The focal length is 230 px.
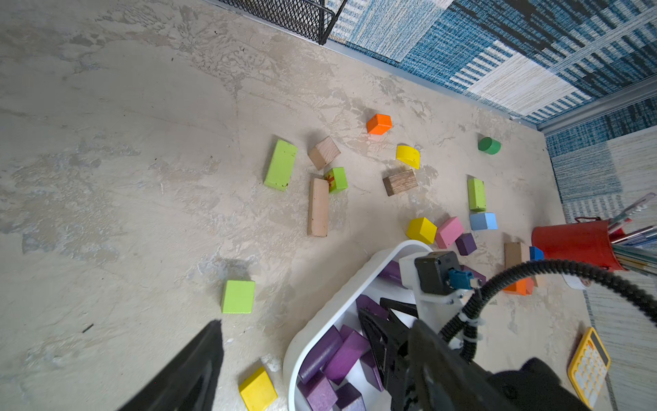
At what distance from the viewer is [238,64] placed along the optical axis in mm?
322

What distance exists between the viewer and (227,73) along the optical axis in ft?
1.026

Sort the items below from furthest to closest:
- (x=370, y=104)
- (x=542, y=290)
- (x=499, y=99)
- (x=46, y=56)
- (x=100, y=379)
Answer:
(x=499, y=99)
(x=542, y=290)
(x=370, y=104)
(x=46, y=56)
(x=100, y=379)

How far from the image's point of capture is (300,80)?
1.173 feet

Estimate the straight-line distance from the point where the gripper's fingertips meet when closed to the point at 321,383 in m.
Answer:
0.200

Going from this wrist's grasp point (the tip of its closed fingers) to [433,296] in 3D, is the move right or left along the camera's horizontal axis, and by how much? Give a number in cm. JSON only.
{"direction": "right", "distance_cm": 10.5}

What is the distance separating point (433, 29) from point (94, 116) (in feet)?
1.752

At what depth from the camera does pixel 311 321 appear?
0.279m

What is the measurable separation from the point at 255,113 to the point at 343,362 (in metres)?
0.317

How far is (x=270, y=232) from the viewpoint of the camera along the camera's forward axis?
0.947ft

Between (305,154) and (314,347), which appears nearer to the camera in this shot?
(314,347)

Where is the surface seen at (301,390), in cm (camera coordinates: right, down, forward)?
(-1.6, 19.2, 24.6)

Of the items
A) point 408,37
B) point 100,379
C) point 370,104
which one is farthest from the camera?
point 408,37

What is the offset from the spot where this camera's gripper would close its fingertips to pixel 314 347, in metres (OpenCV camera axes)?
(-0.004, 0.103, 0.159)

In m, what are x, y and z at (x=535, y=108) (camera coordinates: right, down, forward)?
(0.594, -0.231, 0.623)

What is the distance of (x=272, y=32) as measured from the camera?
35.7cm

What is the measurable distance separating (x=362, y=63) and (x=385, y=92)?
66 mm

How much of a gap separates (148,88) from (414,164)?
1.309 ft

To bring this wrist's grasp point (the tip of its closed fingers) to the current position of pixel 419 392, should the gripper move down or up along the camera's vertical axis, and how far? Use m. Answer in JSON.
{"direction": "down", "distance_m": 0.019}

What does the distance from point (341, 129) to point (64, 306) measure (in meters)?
0.365

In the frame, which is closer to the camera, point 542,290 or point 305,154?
point 305,154

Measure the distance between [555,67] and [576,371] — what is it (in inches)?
23.41

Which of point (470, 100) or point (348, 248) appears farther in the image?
point (470, 100)

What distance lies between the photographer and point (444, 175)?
1.458 feet

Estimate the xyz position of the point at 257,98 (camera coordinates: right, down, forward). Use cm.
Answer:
(-8.3, -13.2, 32.2)

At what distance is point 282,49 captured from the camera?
0.357 meters

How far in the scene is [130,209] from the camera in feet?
0.781
